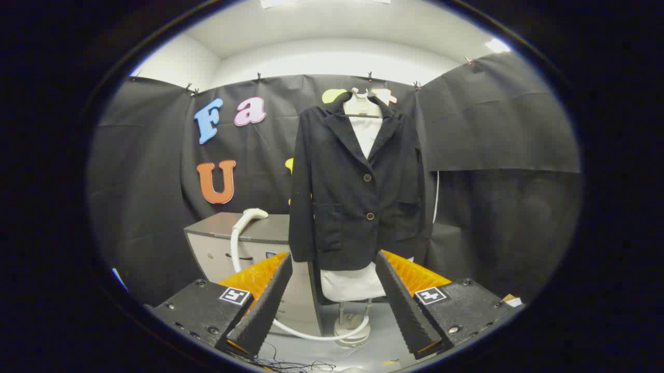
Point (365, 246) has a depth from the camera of 47.1 centimetres.
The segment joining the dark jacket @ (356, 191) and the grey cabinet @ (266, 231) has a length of 36.0 centimetres.
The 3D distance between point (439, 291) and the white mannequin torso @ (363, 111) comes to 60.0 centimetres.
